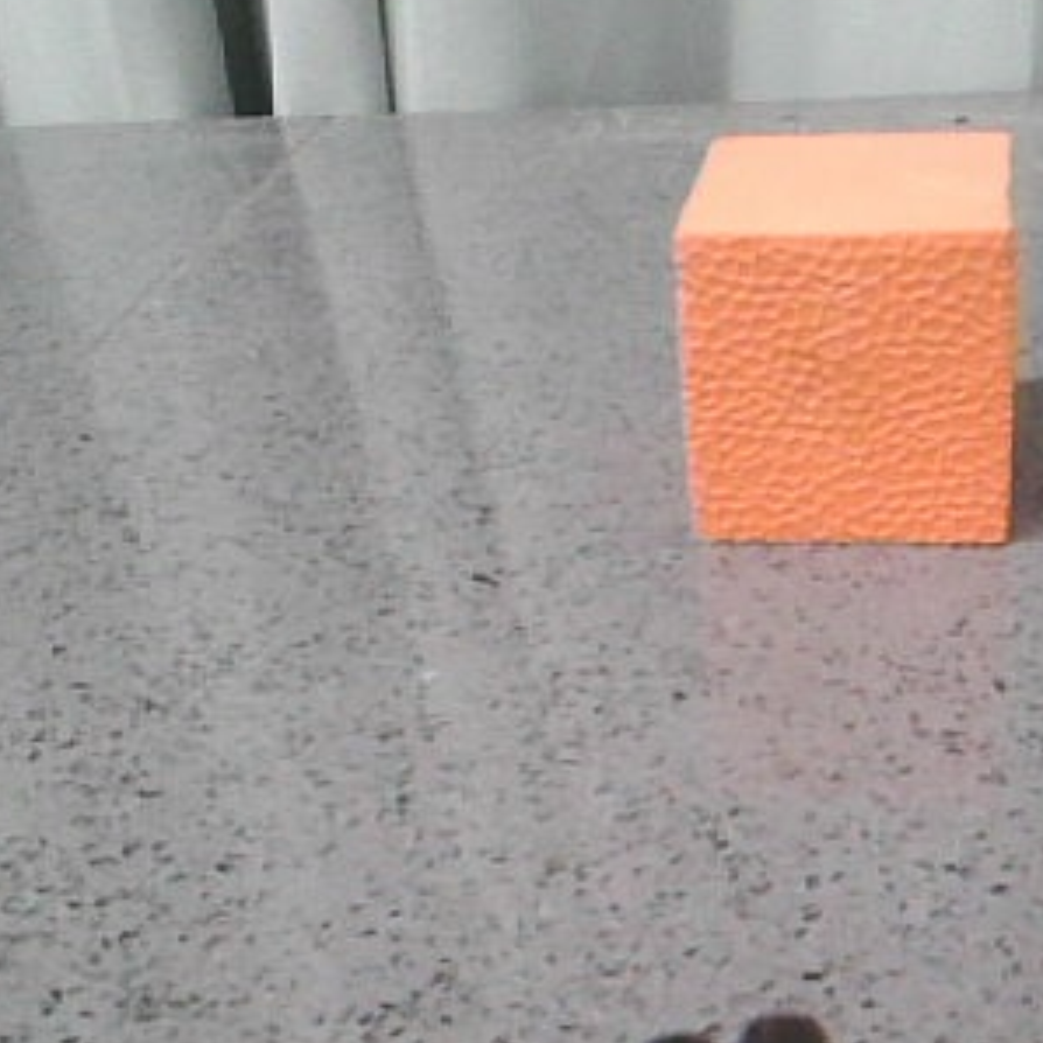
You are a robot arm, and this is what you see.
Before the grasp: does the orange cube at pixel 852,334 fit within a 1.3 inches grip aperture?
nope
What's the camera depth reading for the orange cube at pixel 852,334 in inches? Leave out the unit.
11.9
